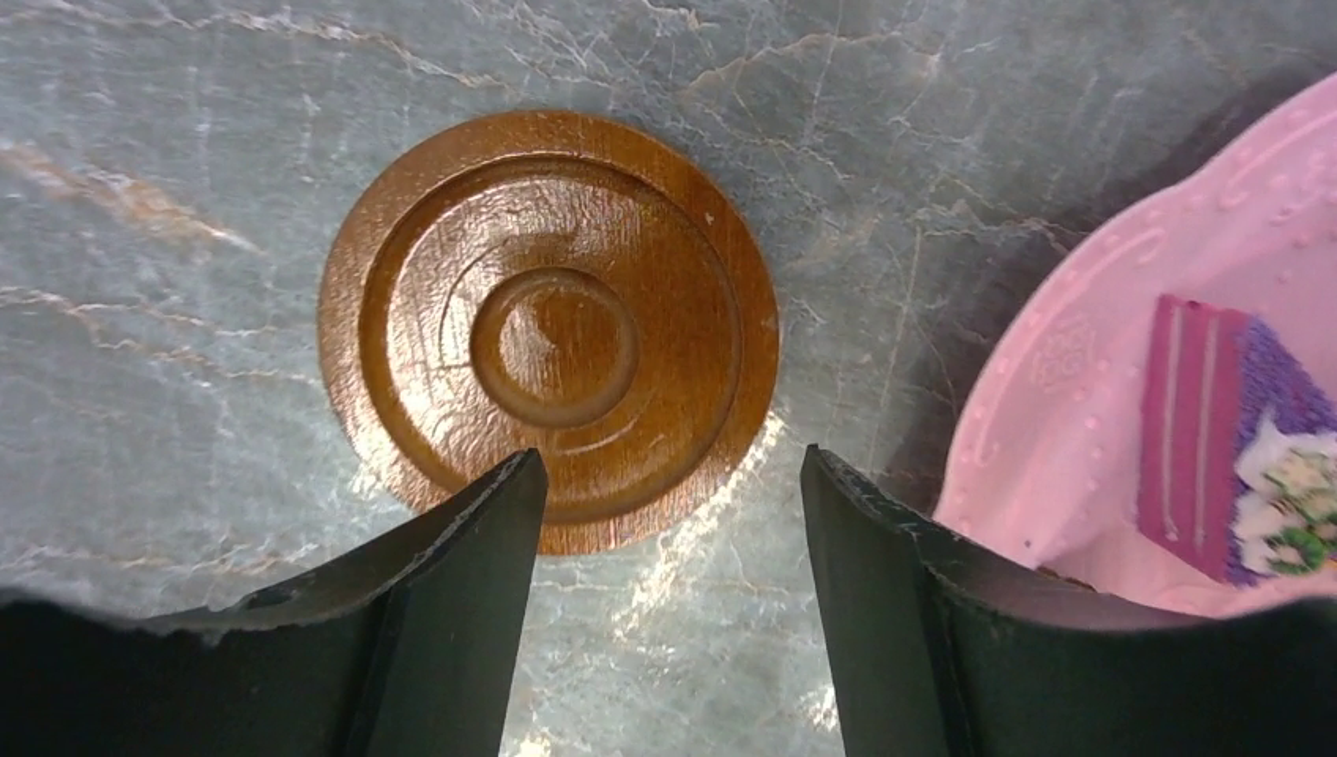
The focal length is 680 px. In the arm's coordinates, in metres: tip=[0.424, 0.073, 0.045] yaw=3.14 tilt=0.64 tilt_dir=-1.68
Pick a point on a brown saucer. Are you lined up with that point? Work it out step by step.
Brown saucer: at (549, 298)
Spot straight below the gripper: (663, 428)
Gap right in the picture ≈ -0.027 m
Gap up in the picture ≈ 0.033 m
Picture right, in the arm's axes = (cos(yaw), sin(yaw)) = (cos(3.14), sin(3.14)) = (-1.000, 0.002)
Picture up, in the arm's axes = (-sin(yaw), cos(yaw)) = (-0.002, -1.000)
Move = gap right * picture right + gap up * picture up = -0.027 * (-1.000, 0.002) + 0.033 * (-0.002, -1.000) = (0.027, -0.033) m
New position = tip + move = (0.424, 0.073) + (0.027, -0.033) = (0.451, 0.040) m
Distance to move = sqrt(0.027^2 + (-0.033)^2) = 0.043 m
Lined up (within 0.02 m)? 0.043 >= 0.02, so no
